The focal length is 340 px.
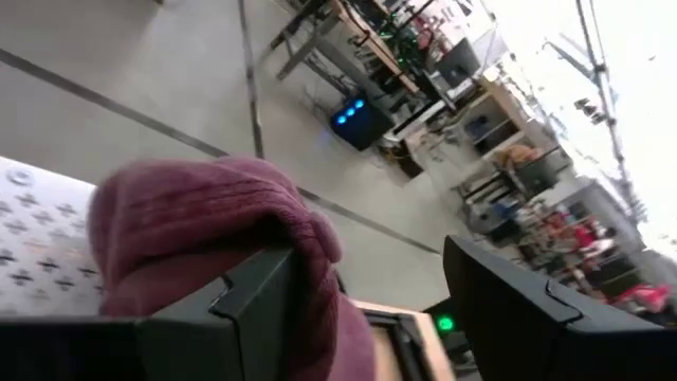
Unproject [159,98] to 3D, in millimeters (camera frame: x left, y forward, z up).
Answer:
(953, 1787, 497)

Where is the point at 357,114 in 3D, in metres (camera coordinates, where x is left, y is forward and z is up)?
(-0.157, 3.285, 0.754)

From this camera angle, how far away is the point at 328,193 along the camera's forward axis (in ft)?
8.41

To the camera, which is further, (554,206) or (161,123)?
(554,206)

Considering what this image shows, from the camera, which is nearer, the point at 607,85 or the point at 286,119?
the point at 286,119

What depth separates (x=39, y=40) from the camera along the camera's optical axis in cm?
143.8

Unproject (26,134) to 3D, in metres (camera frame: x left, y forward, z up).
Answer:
(1.081, 1.167, 0.202)

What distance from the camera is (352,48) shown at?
314.6cm

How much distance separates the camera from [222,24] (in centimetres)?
291.9

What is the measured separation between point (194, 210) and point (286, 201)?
0.03m

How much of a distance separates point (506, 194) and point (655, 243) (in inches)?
76.49

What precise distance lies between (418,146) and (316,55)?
96.20 inches

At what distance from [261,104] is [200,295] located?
2.68m

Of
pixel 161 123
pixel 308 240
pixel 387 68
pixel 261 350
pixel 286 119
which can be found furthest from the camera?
pixel 387 68

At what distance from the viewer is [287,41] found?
335.6 centimetres

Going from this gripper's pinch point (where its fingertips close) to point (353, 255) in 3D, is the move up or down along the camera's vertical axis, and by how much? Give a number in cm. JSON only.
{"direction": "down", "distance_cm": 39.7}

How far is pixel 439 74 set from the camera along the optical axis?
141.74 inches

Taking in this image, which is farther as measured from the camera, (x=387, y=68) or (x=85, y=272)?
(x=387, y=68)

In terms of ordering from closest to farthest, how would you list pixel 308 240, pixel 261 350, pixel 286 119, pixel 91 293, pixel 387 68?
pixel 261 350
pixel 308 240
pixel 91 293
pixel 286 119
pixel 387 68

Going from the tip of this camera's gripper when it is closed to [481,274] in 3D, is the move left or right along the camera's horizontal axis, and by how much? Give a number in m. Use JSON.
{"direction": "right", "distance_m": 0.024}

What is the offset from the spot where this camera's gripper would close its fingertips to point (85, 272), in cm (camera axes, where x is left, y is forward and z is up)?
(13.8, 6.1, -2.1)

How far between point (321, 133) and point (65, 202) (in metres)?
2.98

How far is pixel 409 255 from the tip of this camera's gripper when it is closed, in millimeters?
2977

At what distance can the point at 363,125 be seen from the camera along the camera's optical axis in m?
3.37

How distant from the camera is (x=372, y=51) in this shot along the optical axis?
3051mm

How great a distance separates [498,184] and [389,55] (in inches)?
123.05

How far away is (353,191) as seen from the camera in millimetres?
2909
